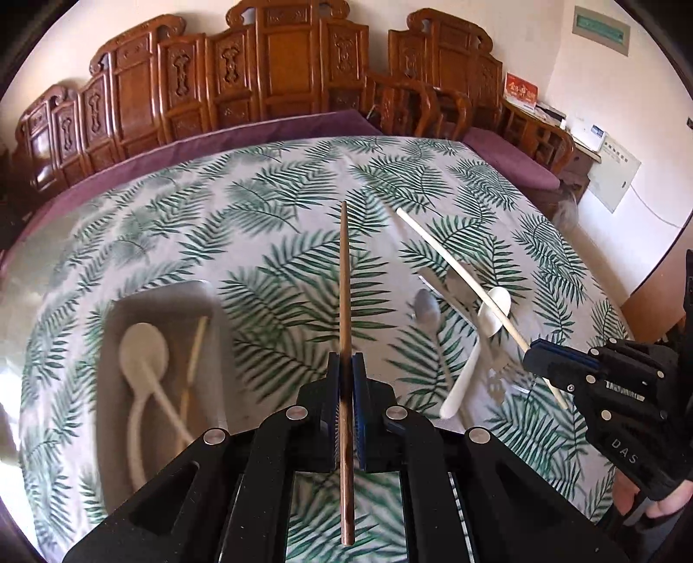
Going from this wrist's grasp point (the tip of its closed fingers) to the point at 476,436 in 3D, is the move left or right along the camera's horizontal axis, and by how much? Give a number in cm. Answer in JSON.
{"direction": "right", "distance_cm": 3.9}

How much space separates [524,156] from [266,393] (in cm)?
131.6

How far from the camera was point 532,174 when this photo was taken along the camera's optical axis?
0.78 meters

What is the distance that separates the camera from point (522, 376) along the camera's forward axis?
217 mm

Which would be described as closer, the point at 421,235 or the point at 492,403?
the point at 492,403

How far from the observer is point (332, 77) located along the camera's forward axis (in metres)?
0.85

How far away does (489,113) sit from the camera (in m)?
1.05

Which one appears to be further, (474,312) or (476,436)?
(474,312)

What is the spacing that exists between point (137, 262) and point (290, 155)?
12.89 inches

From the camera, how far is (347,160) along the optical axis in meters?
0.44

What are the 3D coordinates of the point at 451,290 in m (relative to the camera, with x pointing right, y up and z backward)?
(0.114, 0.004, -0.273)

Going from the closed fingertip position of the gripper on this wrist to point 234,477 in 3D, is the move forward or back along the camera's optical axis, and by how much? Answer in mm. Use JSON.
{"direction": "back", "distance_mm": 70}

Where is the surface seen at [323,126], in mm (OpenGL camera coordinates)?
(-81, 615, -831)

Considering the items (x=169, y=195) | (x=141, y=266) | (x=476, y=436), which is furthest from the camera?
(x=169, y=195)

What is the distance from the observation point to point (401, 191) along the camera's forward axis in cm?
38.7

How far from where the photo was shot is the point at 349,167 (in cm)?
42.2

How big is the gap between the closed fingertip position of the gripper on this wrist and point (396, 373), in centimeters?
10.3

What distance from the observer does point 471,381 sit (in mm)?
214

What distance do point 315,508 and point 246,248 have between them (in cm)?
27.3

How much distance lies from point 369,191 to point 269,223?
0.515 ft

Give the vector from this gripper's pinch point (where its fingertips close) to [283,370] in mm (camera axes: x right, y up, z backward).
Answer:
(-52, -29, -82)

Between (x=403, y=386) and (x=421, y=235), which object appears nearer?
(x=403, y=386)

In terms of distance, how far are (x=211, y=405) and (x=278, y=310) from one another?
108mm

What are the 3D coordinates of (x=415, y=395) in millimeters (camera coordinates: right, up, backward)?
(58, -84, -206)

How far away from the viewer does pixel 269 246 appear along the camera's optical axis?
298 millimetres

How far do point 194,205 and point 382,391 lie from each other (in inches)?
15.40

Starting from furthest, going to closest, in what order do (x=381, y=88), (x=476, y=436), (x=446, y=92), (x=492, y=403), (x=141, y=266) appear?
(x=381, y=88) > (x=446, y=92) > (x=141, y=266) > (x=492, y=403) > (x=476, y=436)
